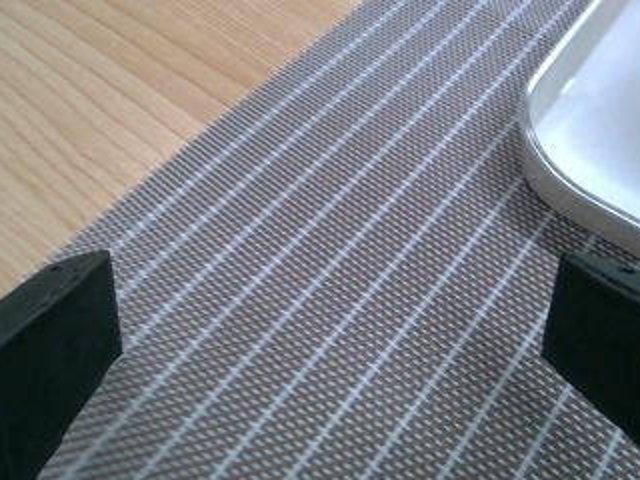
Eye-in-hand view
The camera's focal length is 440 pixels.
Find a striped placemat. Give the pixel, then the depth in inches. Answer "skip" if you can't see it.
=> 349,263, 4.8 inches
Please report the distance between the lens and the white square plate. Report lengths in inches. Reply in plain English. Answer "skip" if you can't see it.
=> Measured from the camera, the white square plate is 5.5 inches away.
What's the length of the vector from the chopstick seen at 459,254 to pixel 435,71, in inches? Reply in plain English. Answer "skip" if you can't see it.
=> skip
